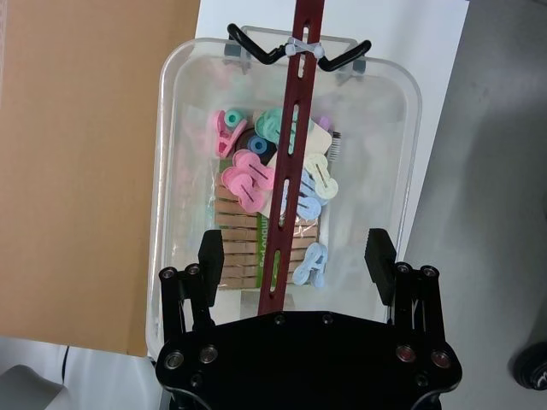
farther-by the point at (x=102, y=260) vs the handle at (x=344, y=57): 223 millimeters.
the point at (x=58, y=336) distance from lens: 466 millimeters.
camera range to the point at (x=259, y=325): 120 millimeters.
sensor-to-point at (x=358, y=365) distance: 106 millimeters.
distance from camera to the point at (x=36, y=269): 451 millimeters.
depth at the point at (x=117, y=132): 426 millimeters.
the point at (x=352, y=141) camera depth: 408 millimeters.
